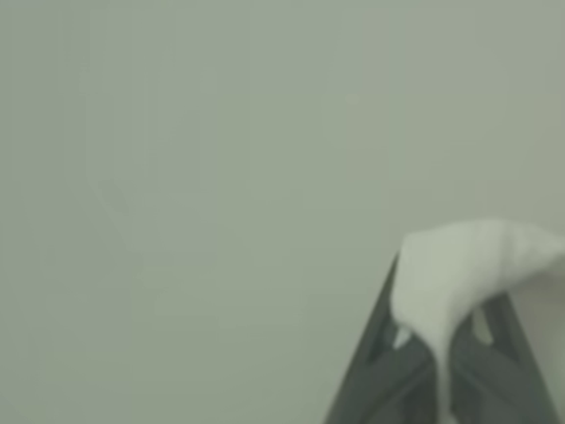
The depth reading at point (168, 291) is 27.2 centimeters.
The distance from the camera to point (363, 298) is 25.5 centimeters.
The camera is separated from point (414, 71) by 23.3 centimeters.
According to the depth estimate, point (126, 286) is 27.5 centimeters from the camera.
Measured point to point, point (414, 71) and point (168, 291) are 12.5 centimeters apart.
